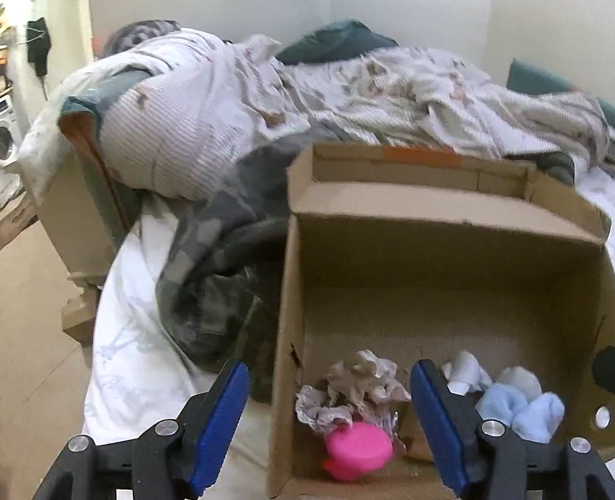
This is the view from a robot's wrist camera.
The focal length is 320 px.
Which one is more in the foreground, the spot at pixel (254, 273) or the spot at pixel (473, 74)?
spot at pixel (254, 273)
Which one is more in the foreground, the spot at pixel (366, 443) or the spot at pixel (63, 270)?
spot at pixel (366, 443)
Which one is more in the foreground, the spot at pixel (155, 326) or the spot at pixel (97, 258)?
spot at pixel (155, 326)
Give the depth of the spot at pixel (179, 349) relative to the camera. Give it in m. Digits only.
0.291
